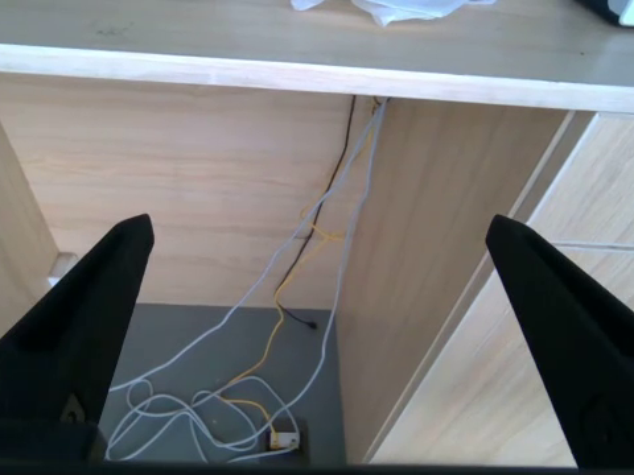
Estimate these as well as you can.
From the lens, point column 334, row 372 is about one hundred nineteen centimetres away.
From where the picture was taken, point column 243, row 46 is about twenty-nine centimetres away.
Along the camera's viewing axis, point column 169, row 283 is one hundred twenty-two centimetres out.
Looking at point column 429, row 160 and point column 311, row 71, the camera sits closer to point column 311, row 71.
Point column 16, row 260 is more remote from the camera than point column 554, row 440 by seventeen centimetres.
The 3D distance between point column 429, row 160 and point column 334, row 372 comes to seventy-four centimetres.
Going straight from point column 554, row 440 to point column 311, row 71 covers seventy-seven centimetres.
